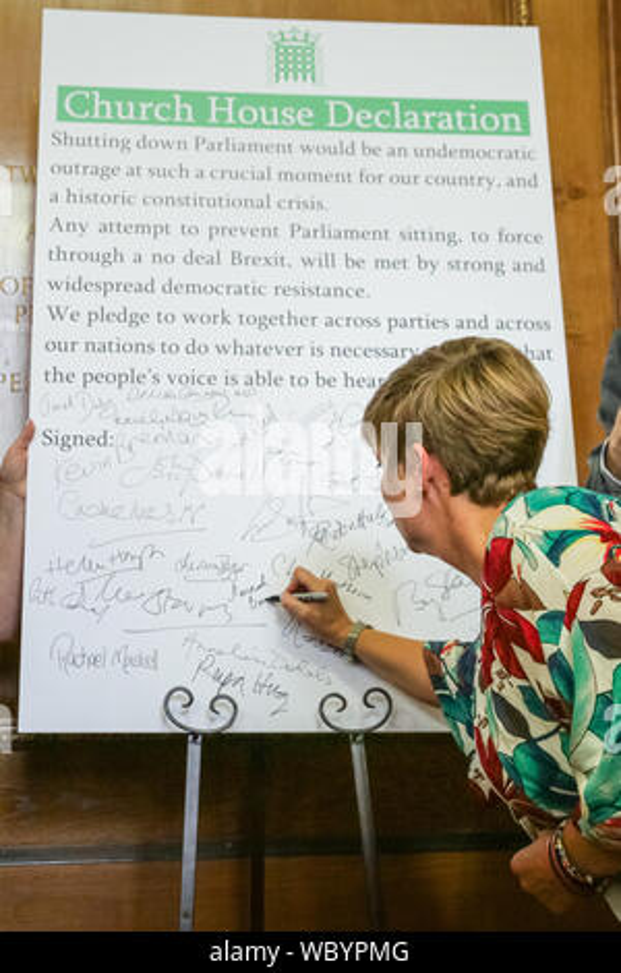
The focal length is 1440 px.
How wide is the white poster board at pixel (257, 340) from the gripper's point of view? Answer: 0.64 m
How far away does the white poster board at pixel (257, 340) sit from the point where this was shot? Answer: 1.66 m
